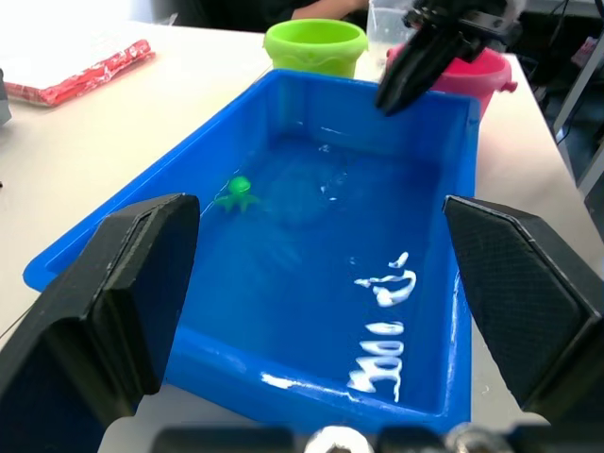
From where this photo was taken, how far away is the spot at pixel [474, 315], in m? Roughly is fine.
0.09 meters or so.

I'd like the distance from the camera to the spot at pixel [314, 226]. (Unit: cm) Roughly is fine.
Estimated at 29 centimeters.

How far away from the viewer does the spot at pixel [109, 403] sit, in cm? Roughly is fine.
6 centimeters.

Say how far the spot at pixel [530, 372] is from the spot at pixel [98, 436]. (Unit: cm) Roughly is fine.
Around 8 centimeters, point to point.

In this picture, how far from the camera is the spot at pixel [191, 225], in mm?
It's about 91 millimeters away.

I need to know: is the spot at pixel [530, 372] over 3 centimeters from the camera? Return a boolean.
true

